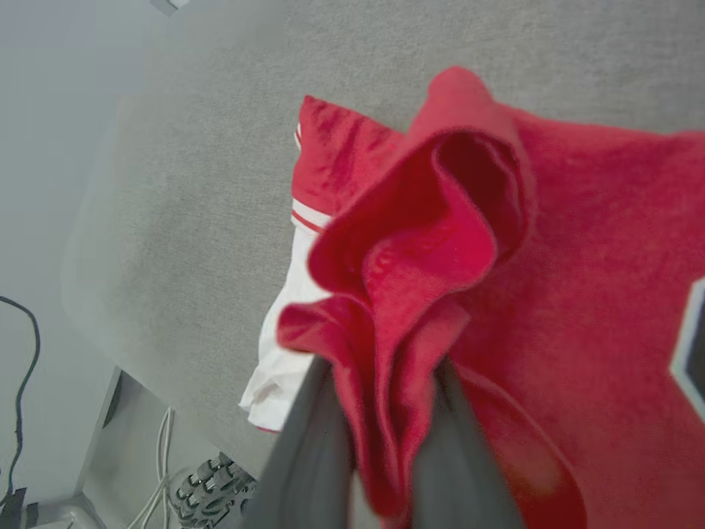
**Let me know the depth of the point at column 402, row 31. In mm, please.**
Roughly 230 mm from the viewpoint.

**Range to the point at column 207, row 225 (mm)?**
Depth: 300 mm.

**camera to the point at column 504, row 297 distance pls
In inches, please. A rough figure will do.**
Its depth is about 5 in.

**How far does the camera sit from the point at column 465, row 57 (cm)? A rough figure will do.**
Maybe 20 cm.

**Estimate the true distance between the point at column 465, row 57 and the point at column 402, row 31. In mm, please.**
Around 58 mm, point to point.

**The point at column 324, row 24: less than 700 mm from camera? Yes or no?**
Yes

